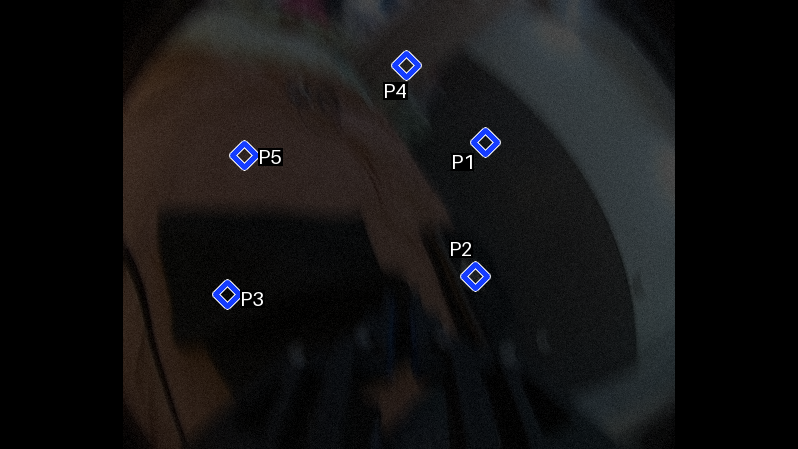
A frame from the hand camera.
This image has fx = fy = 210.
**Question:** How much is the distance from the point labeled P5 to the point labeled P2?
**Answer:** around 0.63 m

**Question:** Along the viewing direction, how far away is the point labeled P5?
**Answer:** around 0.32 m

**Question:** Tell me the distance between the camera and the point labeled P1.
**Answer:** around 1.33 m

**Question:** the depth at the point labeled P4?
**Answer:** around 1.20 m

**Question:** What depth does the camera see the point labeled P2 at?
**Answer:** around 0.55 m

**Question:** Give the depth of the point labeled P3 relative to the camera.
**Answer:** around 0.16 m

